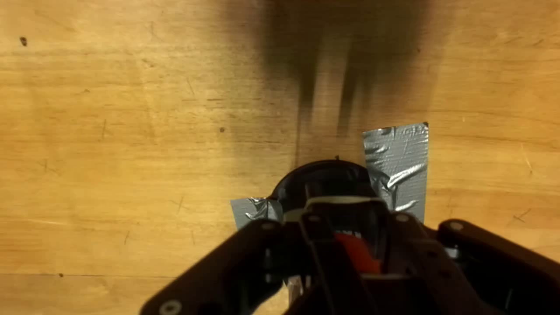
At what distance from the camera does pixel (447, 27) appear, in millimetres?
Along the camera's viewing axis, pixel (447, 27) is 209 millimetres out.
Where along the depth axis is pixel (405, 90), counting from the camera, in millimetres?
The z-distance from the camera to pixel (405, 90) is 230 millimetres.
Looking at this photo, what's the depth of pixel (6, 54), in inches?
Pixel (6, 54) appears at a camera distance of 8.6 inches.
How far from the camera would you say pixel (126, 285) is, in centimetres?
Relative to the camera, pixel (126, 285) sits at a depth of 33.1 centimetres.
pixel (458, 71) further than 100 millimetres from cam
yes
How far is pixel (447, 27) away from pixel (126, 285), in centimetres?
Measured in 3D, the distance from pixel (447, 27) to pixel (126, 285) is 36.5 centimetres.
